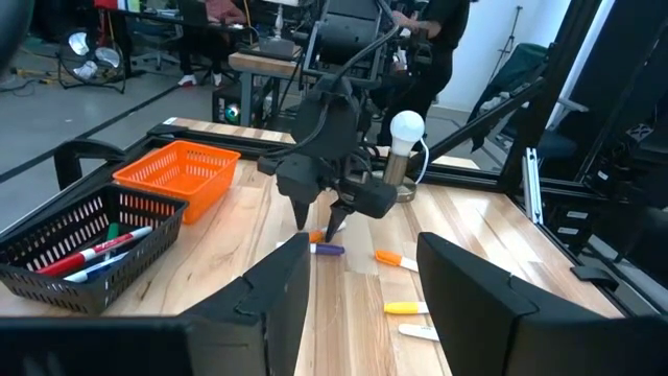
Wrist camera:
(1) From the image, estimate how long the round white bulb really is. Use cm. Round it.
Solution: about 7 centimetres
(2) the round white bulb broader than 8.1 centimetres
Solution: no
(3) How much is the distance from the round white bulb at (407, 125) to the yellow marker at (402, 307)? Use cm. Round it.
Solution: about 31 centimetres
